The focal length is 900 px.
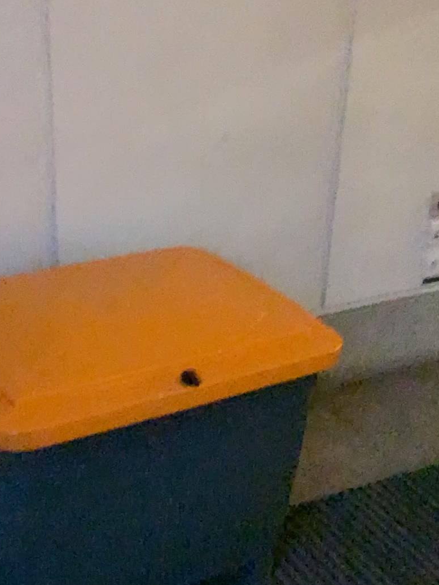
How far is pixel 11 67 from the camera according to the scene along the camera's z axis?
6.86 ft

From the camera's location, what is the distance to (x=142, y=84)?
230cm

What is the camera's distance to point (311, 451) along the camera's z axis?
8.90ft

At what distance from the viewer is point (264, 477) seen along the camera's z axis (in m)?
1.96

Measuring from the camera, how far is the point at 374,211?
2.89 meters

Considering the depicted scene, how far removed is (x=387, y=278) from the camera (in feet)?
9.91

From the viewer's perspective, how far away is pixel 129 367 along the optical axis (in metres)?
1.71

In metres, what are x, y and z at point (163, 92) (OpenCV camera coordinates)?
(-0.15, -0.52, 2.34)

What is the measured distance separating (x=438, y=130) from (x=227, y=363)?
57.4 inches

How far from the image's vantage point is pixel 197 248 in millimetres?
2539

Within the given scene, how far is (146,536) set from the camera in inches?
72.6

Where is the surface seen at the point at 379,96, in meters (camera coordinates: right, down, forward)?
(0.47, -0.58, 2.71)

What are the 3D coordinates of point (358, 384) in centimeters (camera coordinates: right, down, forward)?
(47, 31, 311)

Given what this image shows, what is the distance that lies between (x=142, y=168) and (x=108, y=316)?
65 cm
